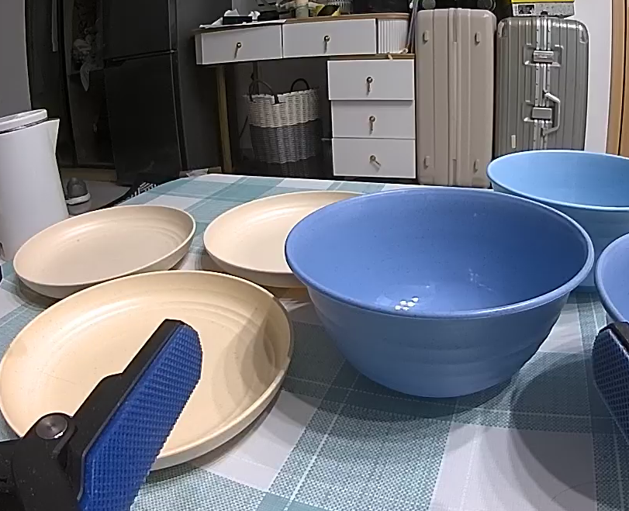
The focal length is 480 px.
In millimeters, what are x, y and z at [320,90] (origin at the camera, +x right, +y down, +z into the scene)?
(16, -742, 2069)

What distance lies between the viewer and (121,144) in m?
2.418

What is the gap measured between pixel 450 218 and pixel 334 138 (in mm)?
1705

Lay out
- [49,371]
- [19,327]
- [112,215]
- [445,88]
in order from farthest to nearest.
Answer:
[445,88], [112,215], [19,327], [49,371]

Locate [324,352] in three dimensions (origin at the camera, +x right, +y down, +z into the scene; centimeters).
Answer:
(0.6, 6.5, 31.8)

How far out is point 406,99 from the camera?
1773mm

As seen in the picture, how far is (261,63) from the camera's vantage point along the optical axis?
2.132m

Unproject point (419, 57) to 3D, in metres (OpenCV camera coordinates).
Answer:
(0.391, -0.753, 1.676)

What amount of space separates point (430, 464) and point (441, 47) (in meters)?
1.712

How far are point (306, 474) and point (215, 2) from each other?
2439 millimetres

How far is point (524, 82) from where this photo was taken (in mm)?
1555

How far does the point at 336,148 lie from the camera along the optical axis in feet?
6.539

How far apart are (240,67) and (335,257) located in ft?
6.930

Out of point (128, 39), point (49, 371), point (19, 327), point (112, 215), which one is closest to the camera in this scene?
point (49, 371)

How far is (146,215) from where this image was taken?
1.831 ft

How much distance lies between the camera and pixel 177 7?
1946 mm

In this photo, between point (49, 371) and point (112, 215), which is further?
point (112, 215)

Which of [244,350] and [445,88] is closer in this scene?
[244,350]

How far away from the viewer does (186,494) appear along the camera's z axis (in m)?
0.212

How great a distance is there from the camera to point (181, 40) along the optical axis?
2.022 meters

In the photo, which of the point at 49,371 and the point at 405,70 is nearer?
the point at 49,371

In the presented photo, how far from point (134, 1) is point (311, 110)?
1.086 m

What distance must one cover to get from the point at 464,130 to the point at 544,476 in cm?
171.2
